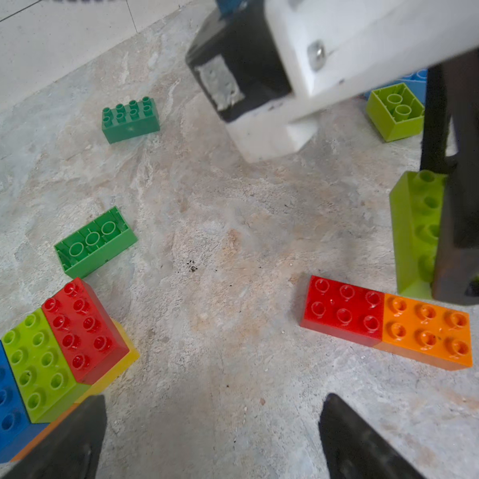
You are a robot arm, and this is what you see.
### Would the centre of the photo get closer to the orange brick @ (427, 335) if the orange brick @ (427, 335) were nudged slightly leftward?
Yes

### If you pull the orange brick @ (427, 335) toward the centre of the photo, on which side of it are you, right or left?
Left

### First claim: the red lego brick @ (345, 308) is closer to the camera than the green brick @ (129, 122). Second claim: the green brick @ (129, 122) is closer to the camera than the red lego brick @ (345, 308). Which should be accepted, the first claim or the second claim?
The first claim

### In a Ken Burns effect going from the red lego brick @ (345, 308) to the green brick @ (129, 122), does the view drift right or left?
Left

### Calling sorted(objects, key=lambda o: o.y) on pixel coordinates with y pointing down, which is last, the red lego brick @ (345, 308) or the green brick @ (129, 122)?
The red lego brick

